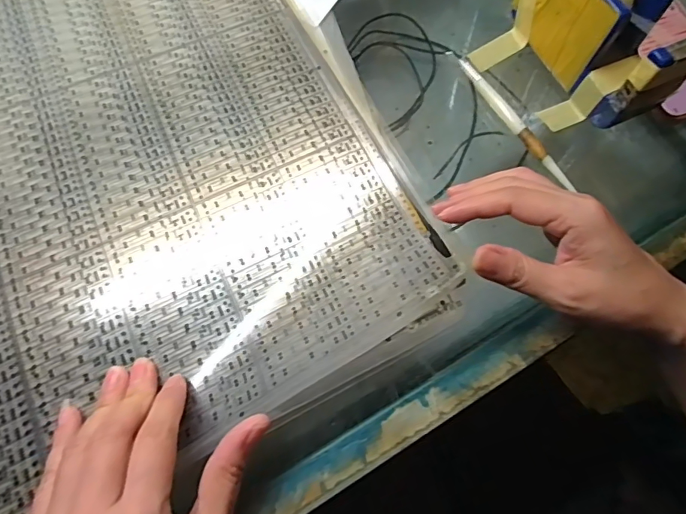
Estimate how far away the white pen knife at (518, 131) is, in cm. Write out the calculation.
Edge pixels: (459, 58), (574, 192)
Actual size across the line of sight ≈ 13.2 cm
Apparent size = √((574 − 459)² + (192 − 58)²) = 177 px
Focal length ≈ 470 px
Depth = focal length × actual size / apparent size = 470 × 13.2 / 177 = 35.1 cm
